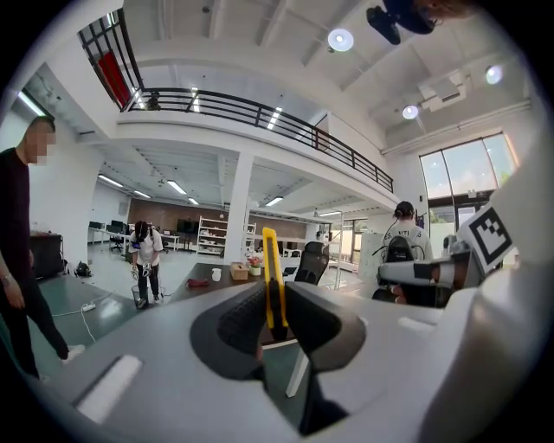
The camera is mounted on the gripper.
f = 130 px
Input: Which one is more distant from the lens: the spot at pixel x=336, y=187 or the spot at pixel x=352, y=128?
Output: The spot at pixel x=352, y=128
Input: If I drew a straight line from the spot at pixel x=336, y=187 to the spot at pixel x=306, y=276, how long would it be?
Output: 6.4 ft
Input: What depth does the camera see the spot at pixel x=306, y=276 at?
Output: 5.4 ft
